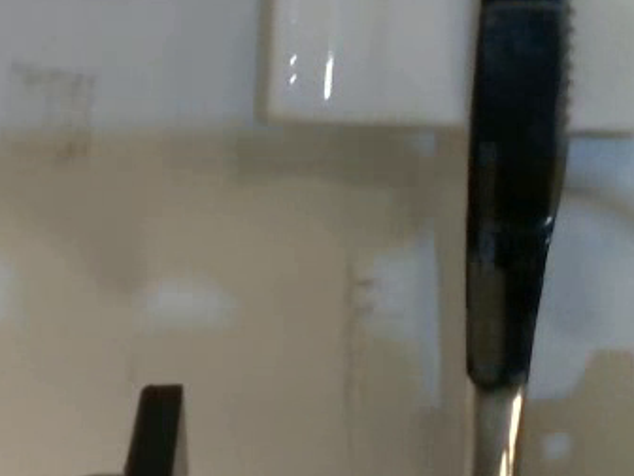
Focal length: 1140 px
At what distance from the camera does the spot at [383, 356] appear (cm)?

about 23.4 cm

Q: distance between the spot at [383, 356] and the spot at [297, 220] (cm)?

about 3.3 cm

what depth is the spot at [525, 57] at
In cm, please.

about 20.6 cm

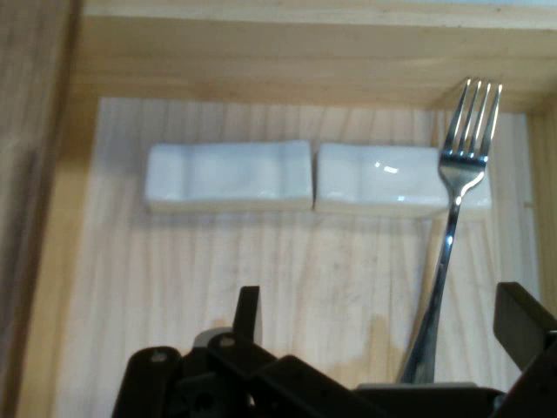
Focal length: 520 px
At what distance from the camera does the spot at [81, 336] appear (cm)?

about 32.4 cm

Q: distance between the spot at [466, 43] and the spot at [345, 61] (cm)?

about 6.5 cm

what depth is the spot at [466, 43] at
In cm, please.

about 28.4 cm

